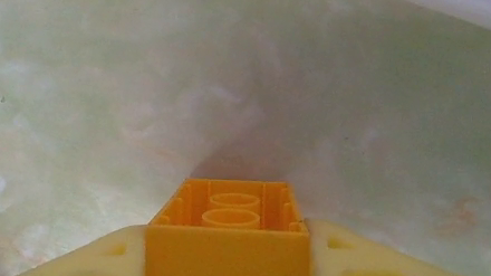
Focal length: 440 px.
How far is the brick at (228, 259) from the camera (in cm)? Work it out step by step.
True span ~ 2.9 cm
Endpoints: (145, 259), (310, 259)
Span in the image = 310 - 145 = 165 px
Distance = focal length * true span / span in the image = 440 * 2.9 / 165 = 7.7 cm
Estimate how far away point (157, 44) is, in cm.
13.6
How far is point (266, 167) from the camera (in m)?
0.132
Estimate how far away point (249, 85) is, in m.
0.133
